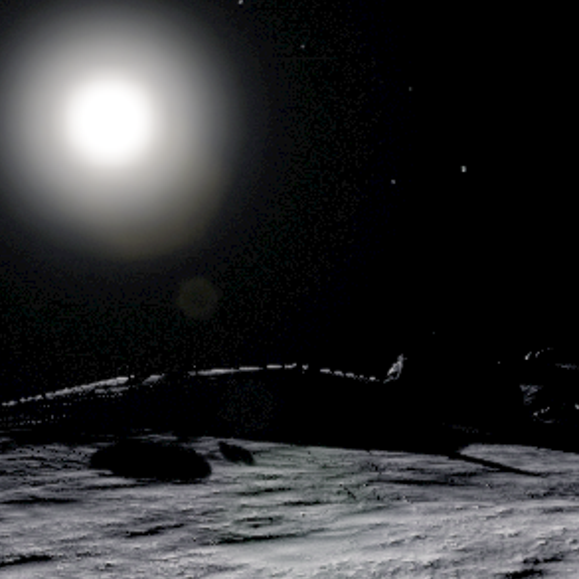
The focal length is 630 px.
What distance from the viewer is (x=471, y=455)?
42.6 feet

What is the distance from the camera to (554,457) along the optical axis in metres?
13.2

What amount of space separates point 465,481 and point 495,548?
4792mm

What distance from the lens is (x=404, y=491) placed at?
9092 millimetres

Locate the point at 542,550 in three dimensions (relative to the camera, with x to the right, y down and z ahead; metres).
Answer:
(1.98, 2.13, 5.11)

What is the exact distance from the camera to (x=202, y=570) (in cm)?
530

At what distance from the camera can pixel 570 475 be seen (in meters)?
10.7

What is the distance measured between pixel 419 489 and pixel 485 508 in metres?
2.36

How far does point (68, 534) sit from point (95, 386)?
17762 millimetres

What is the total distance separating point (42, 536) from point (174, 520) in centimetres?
157

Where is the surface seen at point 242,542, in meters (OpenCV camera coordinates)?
(-0.51, 2.66, 6.29)

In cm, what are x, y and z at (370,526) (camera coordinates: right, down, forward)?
(82, 254, 654)

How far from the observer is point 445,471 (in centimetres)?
1067

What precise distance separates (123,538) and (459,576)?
12.3ft

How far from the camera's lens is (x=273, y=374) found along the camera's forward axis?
23.5 metres

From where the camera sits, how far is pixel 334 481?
9.83 metres

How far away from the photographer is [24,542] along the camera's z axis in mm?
6530
